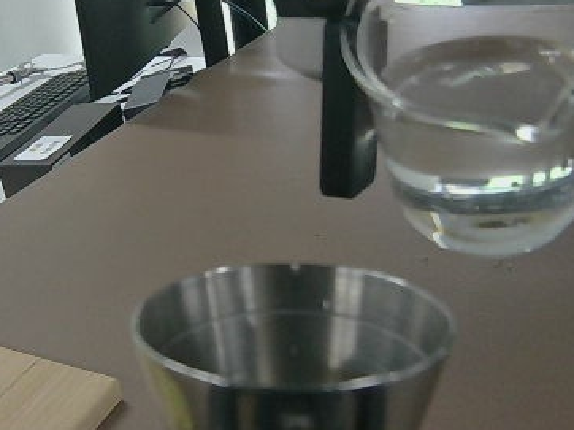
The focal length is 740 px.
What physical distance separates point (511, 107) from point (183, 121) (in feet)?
2.499

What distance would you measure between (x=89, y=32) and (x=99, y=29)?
2.4 centimetres

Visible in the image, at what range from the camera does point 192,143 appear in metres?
0.839

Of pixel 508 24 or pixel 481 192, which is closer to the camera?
pixel 508 24

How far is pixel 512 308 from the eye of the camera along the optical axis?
1.707 feet

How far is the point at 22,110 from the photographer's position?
127.2cm

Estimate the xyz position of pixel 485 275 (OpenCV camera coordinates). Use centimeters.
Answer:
(14.5, 4.4, 55.7)

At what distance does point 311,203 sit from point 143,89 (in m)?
0.616

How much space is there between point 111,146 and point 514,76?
2.405ft

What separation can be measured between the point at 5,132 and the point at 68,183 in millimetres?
463

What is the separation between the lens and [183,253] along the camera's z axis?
0.624 m

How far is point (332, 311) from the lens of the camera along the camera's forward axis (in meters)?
0.288

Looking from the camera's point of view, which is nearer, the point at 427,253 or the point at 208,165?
the point at 427,253

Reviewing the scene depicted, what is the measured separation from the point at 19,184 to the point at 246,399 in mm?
801

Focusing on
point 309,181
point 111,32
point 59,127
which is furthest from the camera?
point 59,127

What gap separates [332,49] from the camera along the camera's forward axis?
0.642ft

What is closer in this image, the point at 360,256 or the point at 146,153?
the point at 360,256

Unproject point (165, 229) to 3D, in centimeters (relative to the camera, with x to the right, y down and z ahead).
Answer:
(-11.0, 1.3, 66.4)

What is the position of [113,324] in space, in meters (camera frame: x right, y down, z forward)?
(-0.128, 0.081, 0.542)

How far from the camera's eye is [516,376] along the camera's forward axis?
0.461 metres

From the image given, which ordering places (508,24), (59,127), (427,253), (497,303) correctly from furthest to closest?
(59,127), (427,253), (497,303), (508,24)

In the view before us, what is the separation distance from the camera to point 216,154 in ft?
2.639

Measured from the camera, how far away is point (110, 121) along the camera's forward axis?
1086 mm
